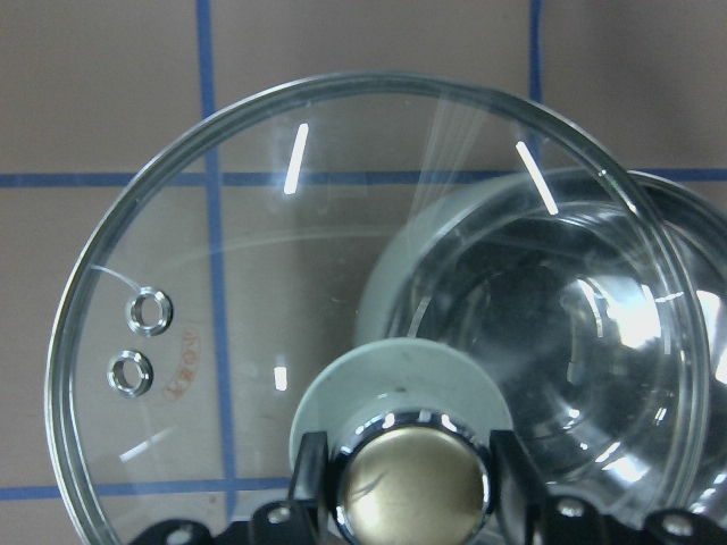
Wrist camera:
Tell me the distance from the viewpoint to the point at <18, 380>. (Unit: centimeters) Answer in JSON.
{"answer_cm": 40.0}
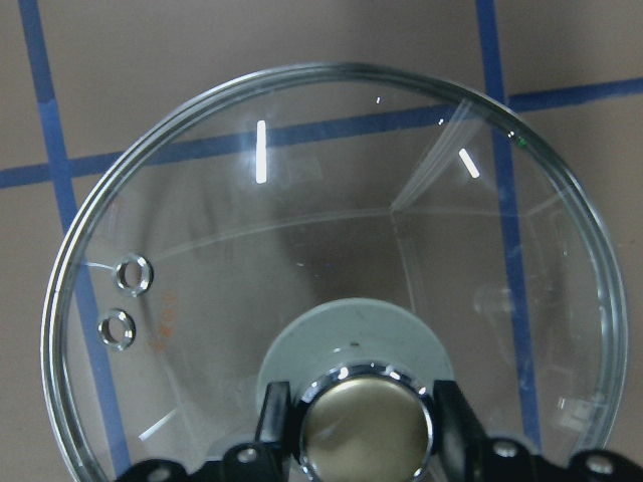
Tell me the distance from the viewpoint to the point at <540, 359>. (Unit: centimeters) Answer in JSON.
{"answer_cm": 26.7}
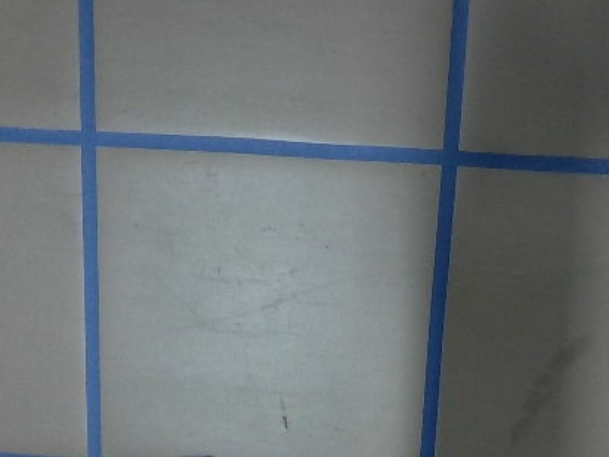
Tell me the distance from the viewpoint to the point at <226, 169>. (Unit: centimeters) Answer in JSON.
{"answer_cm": 46.1}
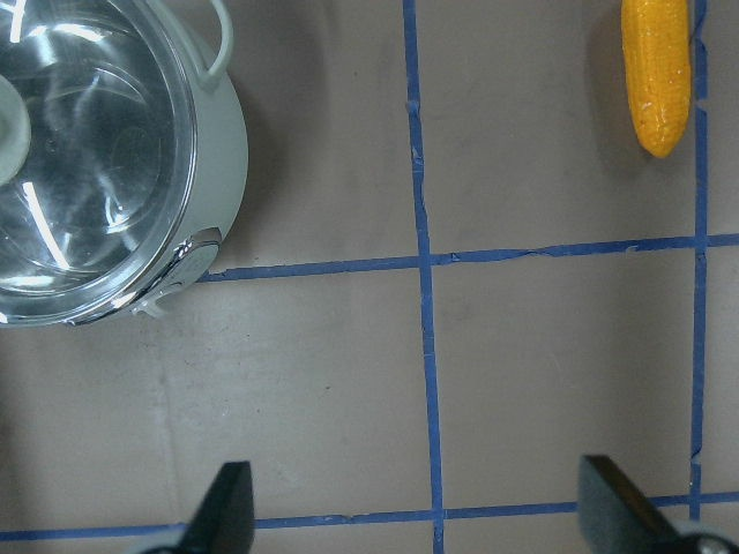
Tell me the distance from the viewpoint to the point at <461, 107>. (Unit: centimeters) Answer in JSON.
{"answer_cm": 44.4}
